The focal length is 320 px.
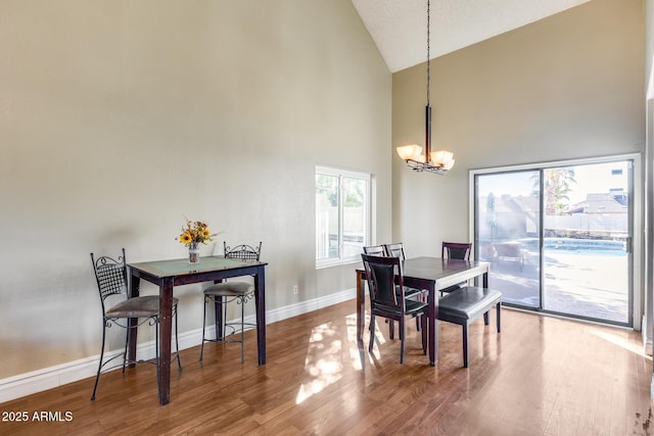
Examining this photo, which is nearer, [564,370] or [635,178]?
[564,370]

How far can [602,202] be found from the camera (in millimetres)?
4066

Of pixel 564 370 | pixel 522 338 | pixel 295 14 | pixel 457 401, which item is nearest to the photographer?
pixel 457 401

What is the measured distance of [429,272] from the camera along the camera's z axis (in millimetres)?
3383

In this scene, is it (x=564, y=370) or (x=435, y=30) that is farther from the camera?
(x=435, y=30)

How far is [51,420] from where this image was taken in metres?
2.19

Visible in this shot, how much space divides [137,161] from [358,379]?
282cm

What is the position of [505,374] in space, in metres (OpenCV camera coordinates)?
(1.55, 1.36, 2.79)

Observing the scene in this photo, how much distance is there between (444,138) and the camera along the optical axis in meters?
5.43

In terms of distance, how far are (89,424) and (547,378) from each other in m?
3.50

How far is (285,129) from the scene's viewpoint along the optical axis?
14.1 ft

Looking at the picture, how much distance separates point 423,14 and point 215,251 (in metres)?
4.68

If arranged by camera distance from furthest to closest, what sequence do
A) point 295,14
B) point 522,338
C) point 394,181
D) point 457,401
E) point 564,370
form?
point 394,181 → point 295,14 → point 522,338 → point 564,370 → point 457,401

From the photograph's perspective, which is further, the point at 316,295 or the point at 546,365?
the point at 316,295

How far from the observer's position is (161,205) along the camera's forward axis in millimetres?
3201

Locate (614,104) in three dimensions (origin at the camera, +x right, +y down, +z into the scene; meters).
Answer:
(3.50, -1.38, 3.90)

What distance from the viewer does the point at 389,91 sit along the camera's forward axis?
20.0 ft

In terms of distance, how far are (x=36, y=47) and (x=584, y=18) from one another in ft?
19.5

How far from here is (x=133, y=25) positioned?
118 inches

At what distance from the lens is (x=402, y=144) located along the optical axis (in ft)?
19.8

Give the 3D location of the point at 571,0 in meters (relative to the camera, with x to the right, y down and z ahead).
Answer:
(3.15, -2.81, 4.14)

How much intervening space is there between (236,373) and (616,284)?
4.60m

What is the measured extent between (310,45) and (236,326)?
3.93 metres
